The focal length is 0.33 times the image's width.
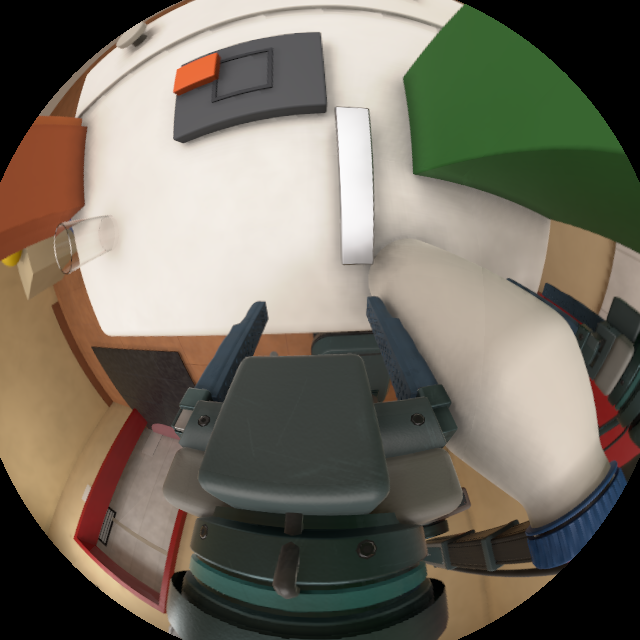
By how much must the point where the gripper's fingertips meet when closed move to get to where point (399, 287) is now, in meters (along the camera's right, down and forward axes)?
(0.058, -0.013, -0.031)

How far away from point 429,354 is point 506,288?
0.051 metres

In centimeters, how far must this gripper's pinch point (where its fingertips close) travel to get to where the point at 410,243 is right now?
10.5

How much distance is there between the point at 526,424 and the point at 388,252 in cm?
17.4

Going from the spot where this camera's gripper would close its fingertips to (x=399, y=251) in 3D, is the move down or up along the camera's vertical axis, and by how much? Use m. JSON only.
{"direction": "up", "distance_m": 0.050}

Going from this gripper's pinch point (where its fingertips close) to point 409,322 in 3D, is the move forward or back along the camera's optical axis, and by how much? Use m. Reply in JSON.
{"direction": "back", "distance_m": 0.054}

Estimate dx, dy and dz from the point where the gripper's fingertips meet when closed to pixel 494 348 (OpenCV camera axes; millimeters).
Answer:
(65, 20, -112)

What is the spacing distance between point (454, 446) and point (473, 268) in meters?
0.095

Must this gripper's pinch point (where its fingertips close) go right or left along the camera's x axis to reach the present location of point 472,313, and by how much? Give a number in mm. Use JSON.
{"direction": "right", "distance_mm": 68}

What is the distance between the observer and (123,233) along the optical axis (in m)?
0.182

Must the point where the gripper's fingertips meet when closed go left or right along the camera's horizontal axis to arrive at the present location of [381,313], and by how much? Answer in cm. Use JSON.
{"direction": "right", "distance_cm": 4.4}

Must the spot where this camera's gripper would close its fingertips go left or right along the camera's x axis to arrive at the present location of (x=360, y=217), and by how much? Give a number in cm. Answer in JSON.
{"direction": "right", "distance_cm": 3.7}

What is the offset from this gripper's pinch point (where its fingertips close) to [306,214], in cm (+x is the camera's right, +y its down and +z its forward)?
(-1.1, -9.5, 2.2)

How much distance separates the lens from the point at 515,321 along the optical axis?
5.4 cm

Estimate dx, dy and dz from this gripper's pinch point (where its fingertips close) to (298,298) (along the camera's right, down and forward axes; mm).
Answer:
(-21, -14, 67)

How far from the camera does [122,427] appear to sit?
61.59 inches

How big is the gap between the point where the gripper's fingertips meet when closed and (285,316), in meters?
0.087

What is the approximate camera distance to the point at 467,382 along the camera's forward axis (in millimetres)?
62

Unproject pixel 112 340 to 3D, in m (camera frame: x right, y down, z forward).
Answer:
(-2.063, 0.204, 1.350)

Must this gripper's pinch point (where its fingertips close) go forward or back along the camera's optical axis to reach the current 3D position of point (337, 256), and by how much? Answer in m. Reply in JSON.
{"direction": "forward", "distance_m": 0.043}
